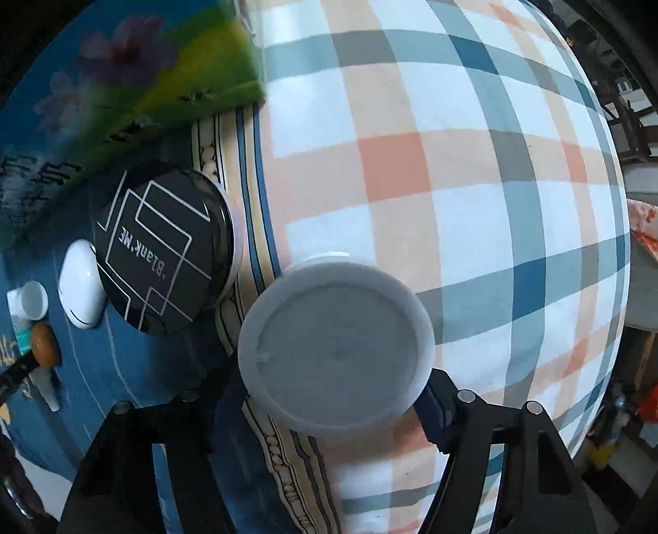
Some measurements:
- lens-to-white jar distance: 6.8 cm
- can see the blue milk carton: N
